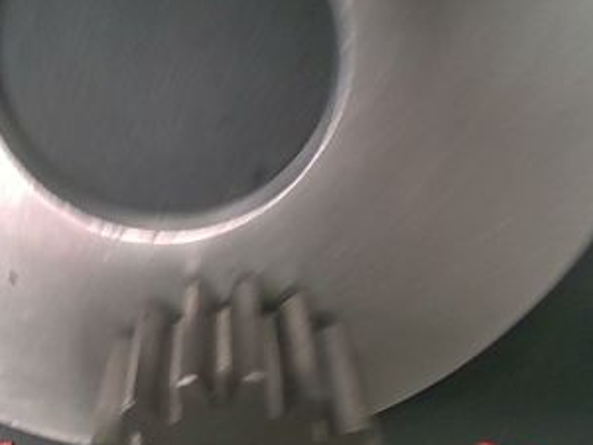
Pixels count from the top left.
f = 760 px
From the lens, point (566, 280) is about 0.134 m away.
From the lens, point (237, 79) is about 0.113 m away.
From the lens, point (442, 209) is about 0.119 m away.
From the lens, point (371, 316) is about 0.125 m away.
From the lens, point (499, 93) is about 0.112 m away.
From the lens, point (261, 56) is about 0.112 m away.
